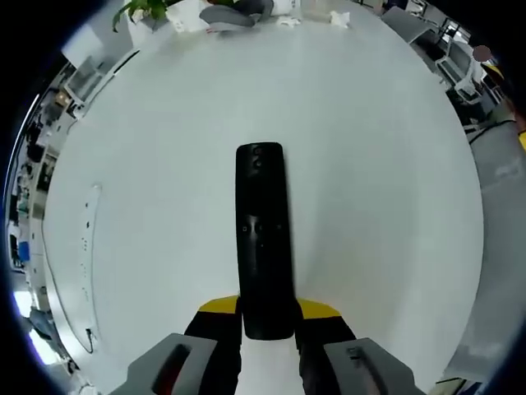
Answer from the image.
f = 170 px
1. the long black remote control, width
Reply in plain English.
Around 0.035 m, I'd say.
